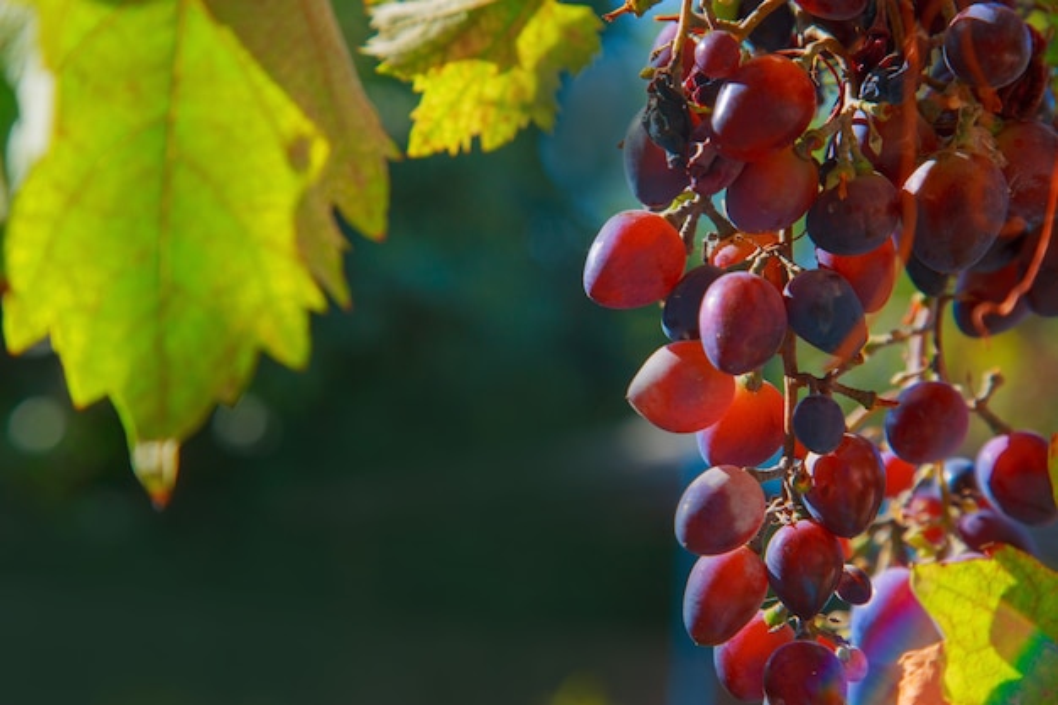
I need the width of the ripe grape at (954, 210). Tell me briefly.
Around 1.9 centimeters, I'd say.

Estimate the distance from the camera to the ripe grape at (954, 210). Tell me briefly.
Estimated at 31.5 centimeters.

